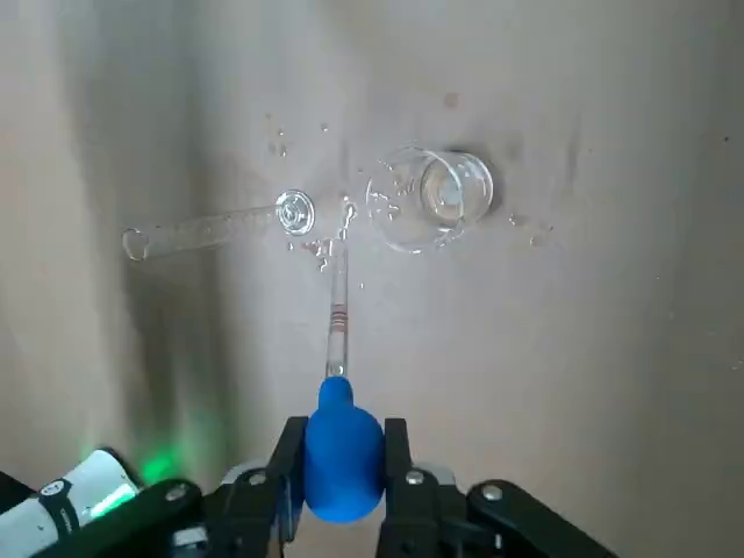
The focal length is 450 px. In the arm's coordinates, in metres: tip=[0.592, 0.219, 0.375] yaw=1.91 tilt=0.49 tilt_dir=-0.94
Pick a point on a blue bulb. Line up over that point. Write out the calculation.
Blue bulb: pixel (343, 460)
Where the gripper would land: (526, 252)
Offset right in the image ~ 0.012 m, ignoring height (the point only appears left of the landing spot because of the viewpoint)
Offset up in the image ~ 0.010 m, ignoring height (the point only appears below the landing spot because of the viewpoint)
Image right, in the arm's axes = (cos(yaw), sin(yaw)) = (cos(1.91), sin(1.91)) = (-0.333, 0.943)
Image up, in the arm's axes = (-sin(yaw), cos(yaw)) = (-0.943, -0.333)
Move = offset right * image right + offset up * image up = 0.012 * (-0.333, 0.943) + 0.010 * (-0.943, -0.333) = (-0.013, 0.008) m
New position = tip + move = (0.592, 0.219) + (-0.013, 0.008) = (0.579, 0.227) m
Distance to move = sqrt((-0.013)**2 + 0.008**2) = 0.015 m
Lined up before the move (within 0.02 m)? 0.015 < 0.02, so yes
